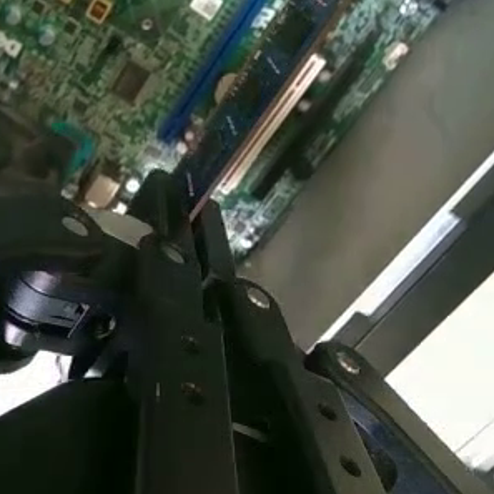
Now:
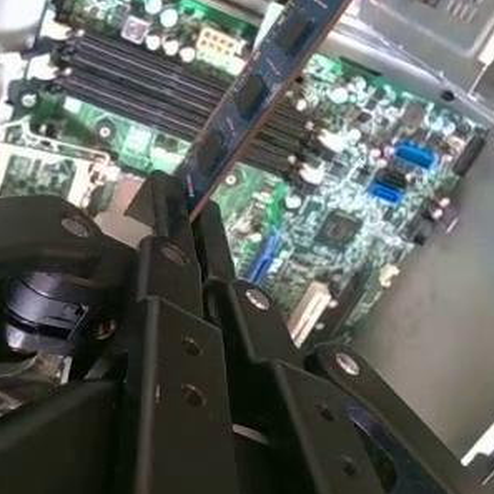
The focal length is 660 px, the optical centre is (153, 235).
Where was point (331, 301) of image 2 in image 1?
[324, 72]
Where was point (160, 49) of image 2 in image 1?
out of view
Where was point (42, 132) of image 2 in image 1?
out of view
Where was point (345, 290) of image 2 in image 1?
[340, 68]
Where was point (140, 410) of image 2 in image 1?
on the gripper
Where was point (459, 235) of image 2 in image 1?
out of view
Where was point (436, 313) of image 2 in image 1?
[453, 75]
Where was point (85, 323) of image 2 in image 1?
on the gripper
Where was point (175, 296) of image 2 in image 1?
on the gripper
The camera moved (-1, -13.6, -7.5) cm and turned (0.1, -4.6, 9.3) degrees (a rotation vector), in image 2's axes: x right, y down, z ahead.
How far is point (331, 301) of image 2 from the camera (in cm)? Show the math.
Same point in image 1: (324, 72)
Lens distortion: small
Without the rotation = (324, 72) rotated by (-0.1, 4.6, -9.3) degrees = (352, 39)
Disparity in y = 39 - 301 = -262 px
Pixels from centre = 39 - 235 = -196 px
Depth = (focal length · move down - pixels from centre · move ahead) / disparity = (660 · (-13.6) - (-196) · (-7.5)) / (-262) = (-8976 - 1470) / (-262) = -10446 / (-262) = 39.9 cm
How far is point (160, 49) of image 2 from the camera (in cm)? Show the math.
Same point in image 1: out of view, so can't triangulate
Depth by eye ≈ 33.3 cm
